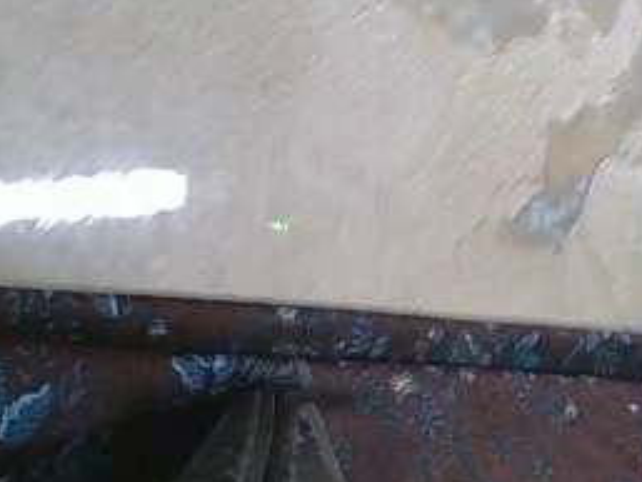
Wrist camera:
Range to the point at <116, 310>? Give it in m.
It's 0.133 m away.
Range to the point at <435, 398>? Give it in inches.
Depth: 6.8 in.
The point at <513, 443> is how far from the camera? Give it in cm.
I'd estimate 18.6 cm.
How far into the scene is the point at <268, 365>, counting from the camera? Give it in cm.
Roughly 15.2 cm.
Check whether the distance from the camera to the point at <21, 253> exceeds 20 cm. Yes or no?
no
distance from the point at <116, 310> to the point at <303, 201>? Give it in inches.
I'd say 1.3 in.
